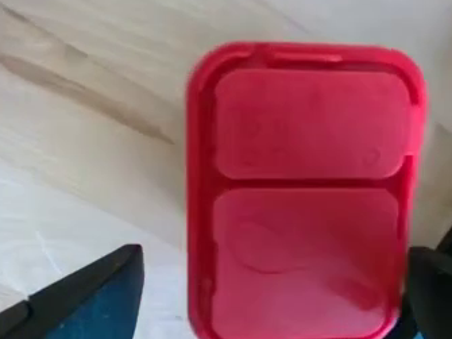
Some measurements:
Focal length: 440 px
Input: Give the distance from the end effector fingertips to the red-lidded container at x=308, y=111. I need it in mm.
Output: 41 mm.
